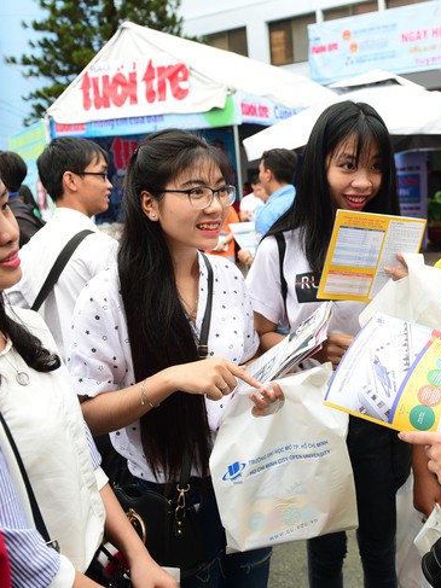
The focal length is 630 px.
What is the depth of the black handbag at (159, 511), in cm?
170.7
